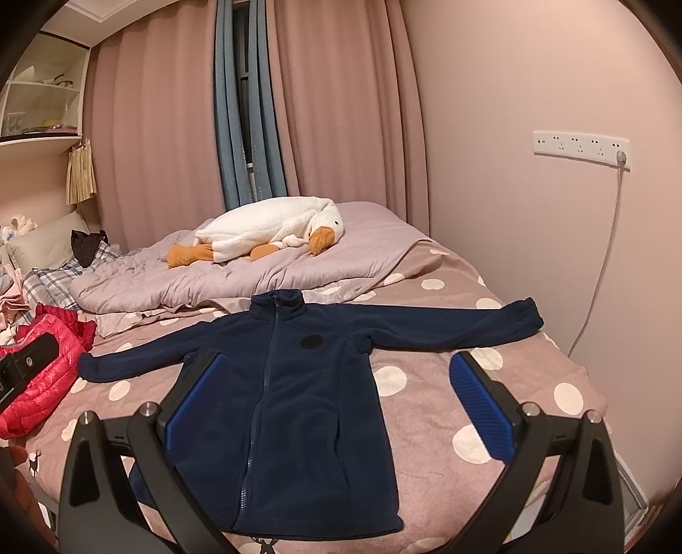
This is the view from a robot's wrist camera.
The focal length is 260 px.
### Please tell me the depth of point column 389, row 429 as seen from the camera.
~33.3 cm

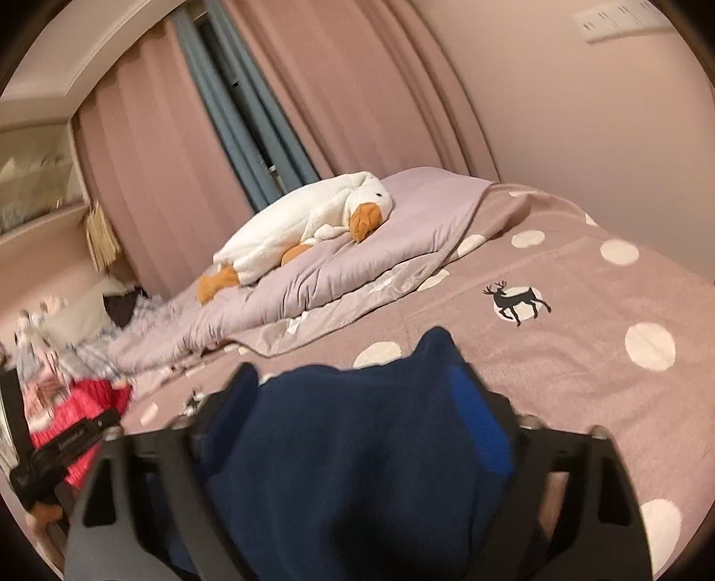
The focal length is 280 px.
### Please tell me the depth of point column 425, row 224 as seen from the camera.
~57.0 cm

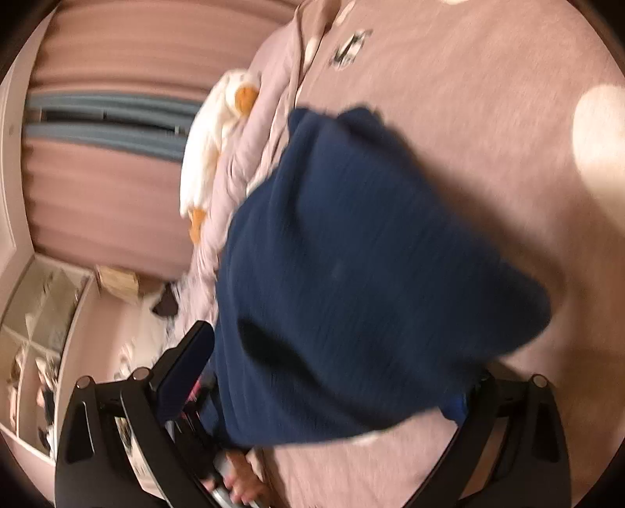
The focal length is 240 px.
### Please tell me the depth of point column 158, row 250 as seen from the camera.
~154.5 cm

